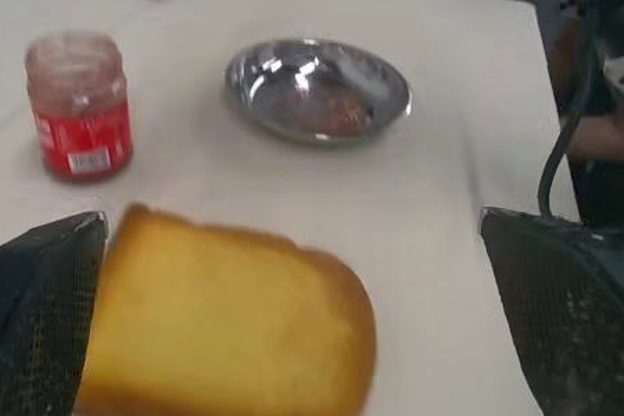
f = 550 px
need width of the red-labelled jar
Options: 9.1 cm | 5.7 cm
Answer: 5.7 cm
How long is the red-labelled jar?
Options: 4.4 cm | 9.2 cm | 2.1 cm | 1.0 cm
Answer: 9.2 cm
